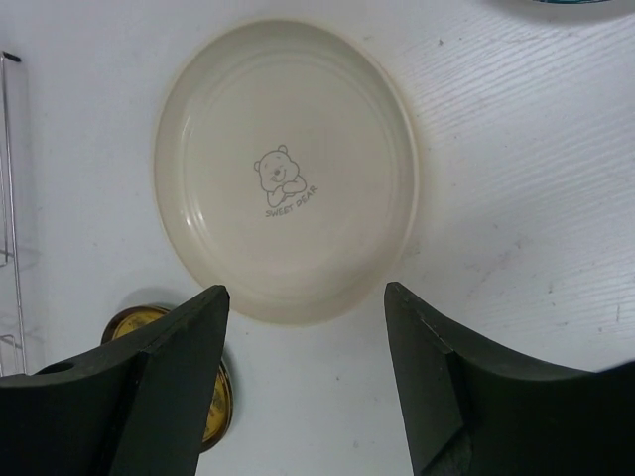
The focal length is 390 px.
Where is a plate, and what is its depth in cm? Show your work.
Position in the image: (288, 161)
Edges: (286, 20), (286, 323)
Size in pixels = 323 - 20 = 303 px
Physical size ≈ 20.2 cm
Depth = focal length · physical size / size in pixels = 390 · 20.2 / 303 = 26.0 cm
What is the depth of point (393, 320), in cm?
13.1
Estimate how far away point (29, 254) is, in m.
0.424
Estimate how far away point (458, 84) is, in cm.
24.2
